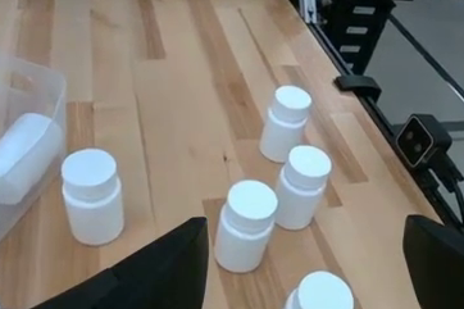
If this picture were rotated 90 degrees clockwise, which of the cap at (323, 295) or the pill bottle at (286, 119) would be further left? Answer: The cap.
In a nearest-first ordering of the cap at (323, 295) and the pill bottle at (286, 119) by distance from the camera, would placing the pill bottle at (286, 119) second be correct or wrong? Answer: Correct.
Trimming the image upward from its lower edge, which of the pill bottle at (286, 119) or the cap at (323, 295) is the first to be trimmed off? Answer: The cap.
